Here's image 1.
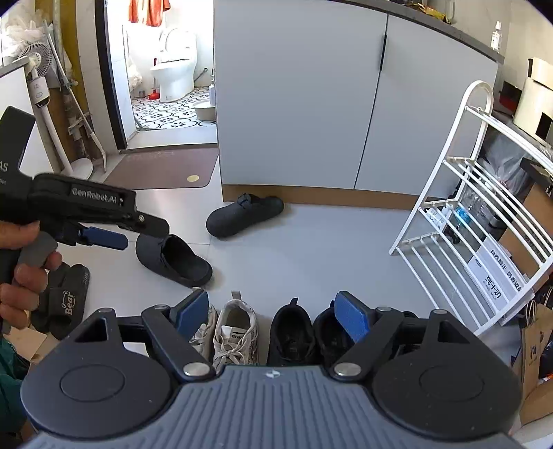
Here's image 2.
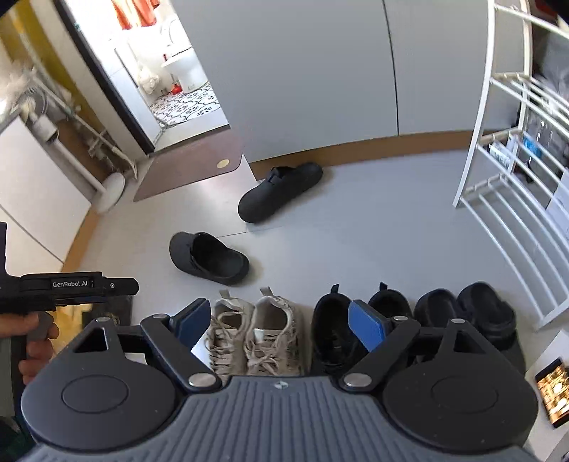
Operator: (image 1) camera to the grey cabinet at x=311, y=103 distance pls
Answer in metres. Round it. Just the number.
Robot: 0.71
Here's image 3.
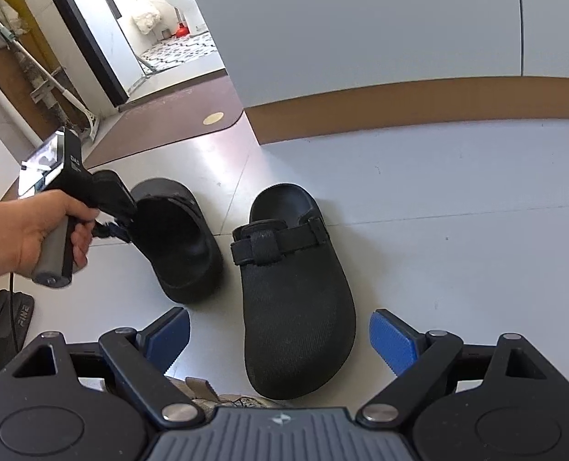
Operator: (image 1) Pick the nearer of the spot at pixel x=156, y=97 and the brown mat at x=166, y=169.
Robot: brown mat at x=166, y=169
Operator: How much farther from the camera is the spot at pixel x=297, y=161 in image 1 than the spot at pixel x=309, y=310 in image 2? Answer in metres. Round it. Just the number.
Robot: 0.26
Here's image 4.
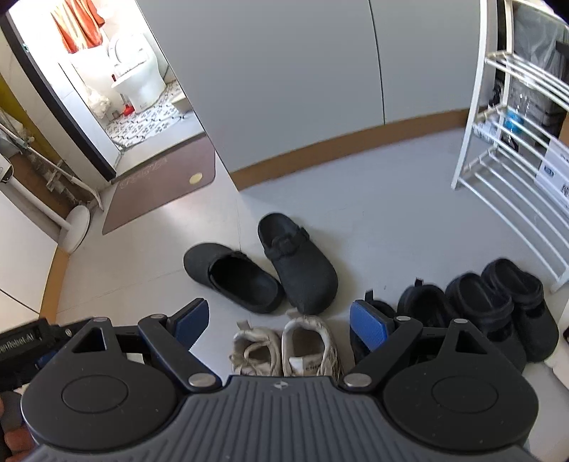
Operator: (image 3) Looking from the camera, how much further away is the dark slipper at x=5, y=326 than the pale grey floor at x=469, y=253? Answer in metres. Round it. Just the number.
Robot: 0.13
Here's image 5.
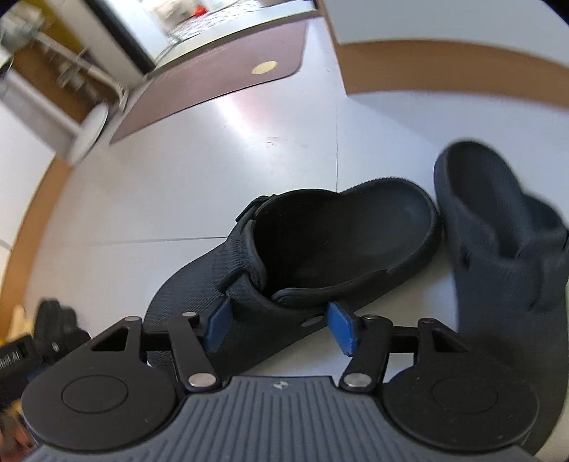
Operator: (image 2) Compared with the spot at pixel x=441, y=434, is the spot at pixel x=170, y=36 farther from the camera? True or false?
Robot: True
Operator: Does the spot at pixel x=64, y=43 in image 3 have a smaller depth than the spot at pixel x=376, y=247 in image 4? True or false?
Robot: False
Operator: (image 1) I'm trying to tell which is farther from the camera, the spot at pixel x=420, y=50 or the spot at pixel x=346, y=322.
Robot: spot at pixel x=420, y=50
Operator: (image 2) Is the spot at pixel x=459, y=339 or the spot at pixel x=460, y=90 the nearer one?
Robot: spot at pixel x=459, y=339
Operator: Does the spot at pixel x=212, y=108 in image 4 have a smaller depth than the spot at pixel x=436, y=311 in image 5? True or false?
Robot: False
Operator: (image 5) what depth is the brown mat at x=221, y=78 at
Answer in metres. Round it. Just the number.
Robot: 0.51
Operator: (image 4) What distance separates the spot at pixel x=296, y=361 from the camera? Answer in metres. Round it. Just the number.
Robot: 0.41
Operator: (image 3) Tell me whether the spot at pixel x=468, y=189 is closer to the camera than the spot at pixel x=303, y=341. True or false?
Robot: False
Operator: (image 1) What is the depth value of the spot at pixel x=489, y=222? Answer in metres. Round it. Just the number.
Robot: 0.81
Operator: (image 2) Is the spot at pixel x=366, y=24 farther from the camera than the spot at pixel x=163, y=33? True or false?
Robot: False
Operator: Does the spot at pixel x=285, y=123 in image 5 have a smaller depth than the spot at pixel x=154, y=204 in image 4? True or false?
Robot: True
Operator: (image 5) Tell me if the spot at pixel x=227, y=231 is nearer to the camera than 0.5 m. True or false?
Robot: True
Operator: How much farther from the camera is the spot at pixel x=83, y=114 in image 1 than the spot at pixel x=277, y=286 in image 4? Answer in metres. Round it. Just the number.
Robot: 0.42
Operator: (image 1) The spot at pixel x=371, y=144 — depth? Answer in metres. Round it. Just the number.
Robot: 0.80
